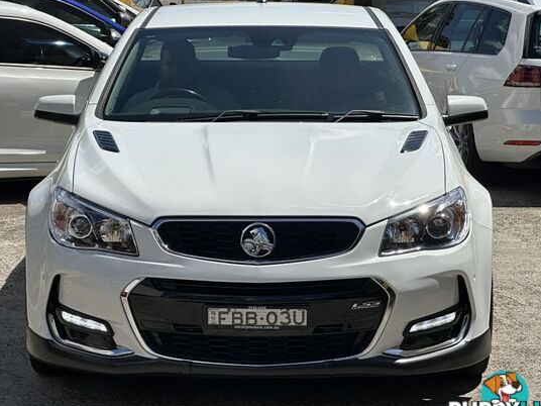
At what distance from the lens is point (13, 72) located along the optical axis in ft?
27.9

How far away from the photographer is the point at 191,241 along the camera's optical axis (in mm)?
4303

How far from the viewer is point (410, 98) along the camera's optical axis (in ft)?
18.1

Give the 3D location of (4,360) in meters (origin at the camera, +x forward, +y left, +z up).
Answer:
(5.17, 1.18, -0.70)

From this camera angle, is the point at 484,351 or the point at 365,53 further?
the point at 365,53

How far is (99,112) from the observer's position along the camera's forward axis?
5382 mm

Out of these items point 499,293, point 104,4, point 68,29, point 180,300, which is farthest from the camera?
point 104,4

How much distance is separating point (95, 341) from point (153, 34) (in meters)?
2.03

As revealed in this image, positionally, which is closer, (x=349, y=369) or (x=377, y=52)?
(x=349, y=369)

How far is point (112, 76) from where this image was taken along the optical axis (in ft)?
18.4

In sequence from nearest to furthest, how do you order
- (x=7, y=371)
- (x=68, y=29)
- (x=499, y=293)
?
1. (x=7, y=371)
2. (x=499, y=293)
3. (x=68, y=29)

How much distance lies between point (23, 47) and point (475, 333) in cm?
515

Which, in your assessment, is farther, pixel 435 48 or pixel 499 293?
pixel 435 48

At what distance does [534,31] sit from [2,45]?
396 centimetres

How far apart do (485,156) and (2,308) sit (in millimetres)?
4389

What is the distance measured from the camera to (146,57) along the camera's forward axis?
580 cm

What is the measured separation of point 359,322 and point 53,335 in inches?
46.6

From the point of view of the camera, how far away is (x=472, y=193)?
483cm

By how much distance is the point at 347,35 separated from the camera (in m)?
5.91

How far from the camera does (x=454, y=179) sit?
4.69 m

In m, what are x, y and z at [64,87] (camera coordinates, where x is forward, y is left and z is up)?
(8.55, 1.52, 0.85)

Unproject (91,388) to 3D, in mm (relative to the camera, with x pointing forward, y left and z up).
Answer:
(4813, 742, -767)

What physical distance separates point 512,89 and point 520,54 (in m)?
0.27
